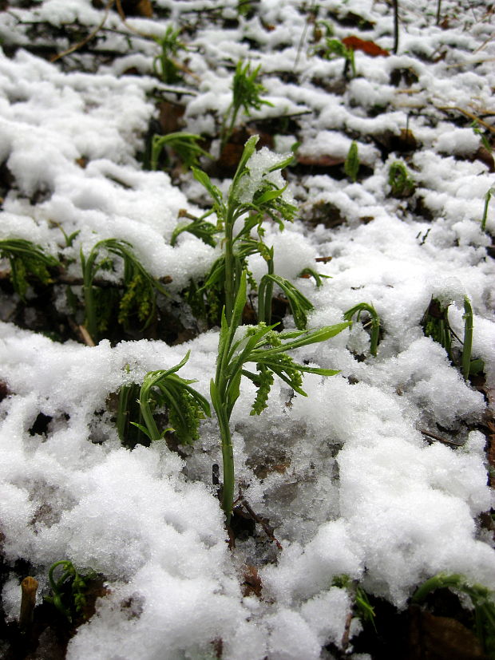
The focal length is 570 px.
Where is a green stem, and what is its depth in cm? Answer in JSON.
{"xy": [227, 465], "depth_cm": 31.7}
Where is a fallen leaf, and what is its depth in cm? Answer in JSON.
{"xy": [365, 46], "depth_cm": 79.6}
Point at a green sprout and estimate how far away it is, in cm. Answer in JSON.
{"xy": [265, 369], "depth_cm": 31.4}
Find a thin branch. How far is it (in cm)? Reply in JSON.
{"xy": [439, 438], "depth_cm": 35.3}
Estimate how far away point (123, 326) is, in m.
0.46
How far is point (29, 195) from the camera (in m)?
0.55
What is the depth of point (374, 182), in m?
0.59
